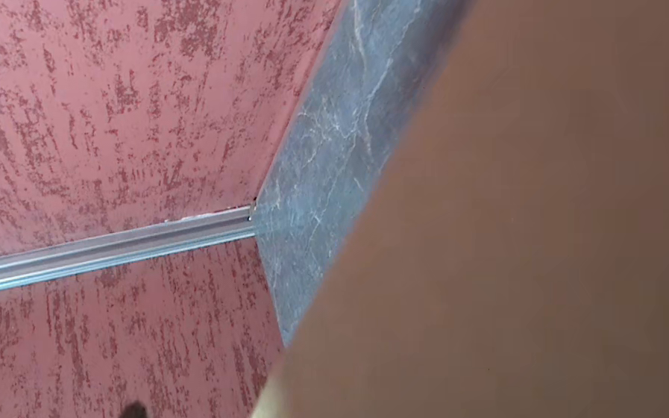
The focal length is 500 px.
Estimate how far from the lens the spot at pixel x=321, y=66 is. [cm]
Close to 43.1 cm.
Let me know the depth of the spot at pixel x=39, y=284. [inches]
The camera is 26.4 in from the spot at pixel x=39, y=284.
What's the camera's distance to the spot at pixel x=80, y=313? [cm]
About 67.9 cm.
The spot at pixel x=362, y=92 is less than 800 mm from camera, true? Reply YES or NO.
YES
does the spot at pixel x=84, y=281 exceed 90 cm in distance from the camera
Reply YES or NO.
NO
